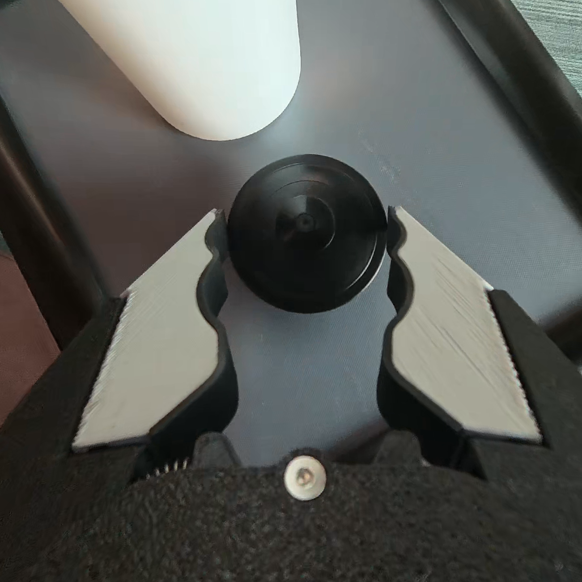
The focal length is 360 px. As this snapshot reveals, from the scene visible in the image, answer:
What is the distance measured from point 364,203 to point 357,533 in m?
0.11

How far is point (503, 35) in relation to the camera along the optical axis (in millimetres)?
143

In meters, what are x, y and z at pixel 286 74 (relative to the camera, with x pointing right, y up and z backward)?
(-0.001, 0.088, -0.136)

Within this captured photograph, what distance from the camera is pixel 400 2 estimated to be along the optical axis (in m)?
0.15

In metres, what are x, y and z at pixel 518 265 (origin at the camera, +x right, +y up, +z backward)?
(0.100, 0.012, -0.151)

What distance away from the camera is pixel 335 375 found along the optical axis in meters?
0.16

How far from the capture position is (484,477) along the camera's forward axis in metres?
0.06

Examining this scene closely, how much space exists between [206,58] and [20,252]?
0.12 m

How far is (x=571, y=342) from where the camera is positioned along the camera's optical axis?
0.15 meters

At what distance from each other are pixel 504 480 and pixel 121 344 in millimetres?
75

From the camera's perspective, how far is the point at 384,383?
76 mm

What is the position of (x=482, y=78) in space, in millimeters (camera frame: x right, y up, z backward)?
(89, 98, -150)

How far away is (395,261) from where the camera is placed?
0.10 metres

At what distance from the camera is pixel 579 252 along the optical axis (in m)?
0.15

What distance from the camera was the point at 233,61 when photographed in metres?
0.11

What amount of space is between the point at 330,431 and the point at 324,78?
0.16 m
